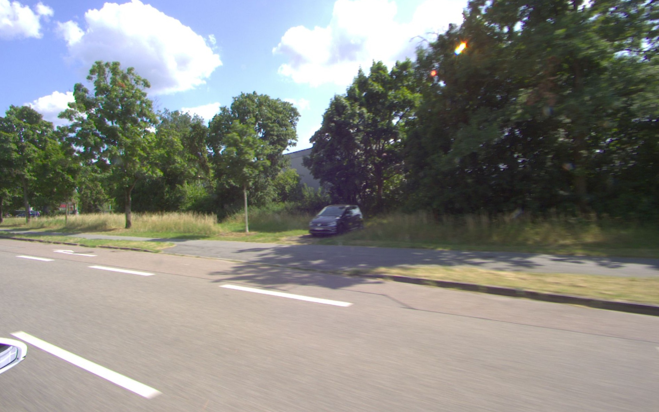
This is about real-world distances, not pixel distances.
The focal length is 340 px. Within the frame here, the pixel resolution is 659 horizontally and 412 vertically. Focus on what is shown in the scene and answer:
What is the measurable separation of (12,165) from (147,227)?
25.5 m

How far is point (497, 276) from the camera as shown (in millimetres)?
7468

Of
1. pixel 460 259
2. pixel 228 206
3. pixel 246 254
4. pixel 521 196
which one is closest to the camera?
pixel 460 259

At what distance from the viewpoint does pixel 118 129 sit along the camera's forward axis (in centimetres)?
2704

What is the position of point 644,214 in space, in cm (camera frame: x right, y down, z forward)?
(1289, 35, 1400)

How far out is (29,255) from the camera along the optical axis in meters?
13.3

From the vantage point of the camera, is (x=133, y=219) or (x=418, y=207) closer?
(x=418, y=207)

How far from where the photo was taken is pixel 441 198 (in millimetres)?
16566

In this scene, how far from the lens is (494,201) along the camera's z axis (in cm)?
1883

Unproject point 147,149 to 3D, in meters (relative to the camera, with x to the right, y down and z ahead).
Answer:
(-15.05, -4.47, 28.25)

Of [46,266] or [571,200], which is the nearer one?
[46,266]

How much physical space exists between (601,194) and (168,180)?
187ft

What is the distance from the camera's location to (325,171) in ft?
84.0

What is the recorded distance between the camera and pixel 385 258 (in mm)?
10641

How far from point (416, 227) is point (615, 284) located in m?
9.54

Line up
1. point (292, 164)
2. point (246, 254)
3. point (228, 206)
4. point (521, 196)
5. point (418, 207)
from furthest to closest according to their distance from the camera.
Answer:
point (292, 164), point (228, 206), point (418, 207), point (521, 196), point (246, 254)

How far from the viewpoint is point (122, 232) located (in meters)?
23.6

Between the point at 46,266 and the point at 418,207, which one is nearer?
the point at 46,266

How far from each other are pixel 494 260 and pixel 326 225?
30.1 feet

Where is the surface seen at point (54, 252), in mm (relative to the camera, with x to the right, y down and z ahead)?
(-11548, 1880, 14308)

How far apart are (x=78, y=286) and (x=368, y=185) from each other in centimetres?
2778

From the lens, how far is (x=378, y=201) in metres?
28.3

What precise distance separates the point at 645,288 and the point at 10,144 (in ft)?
160
